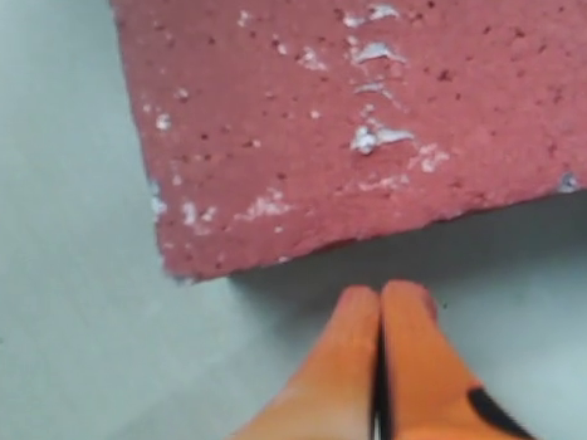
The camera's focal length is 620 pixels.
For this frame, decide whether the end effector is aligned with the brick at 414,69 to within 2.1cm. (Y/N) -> N
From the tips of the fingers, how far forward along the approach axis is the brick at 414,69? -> About 13mm.
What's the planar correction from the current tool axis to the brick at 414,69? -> Right 6mm, up 49mm.
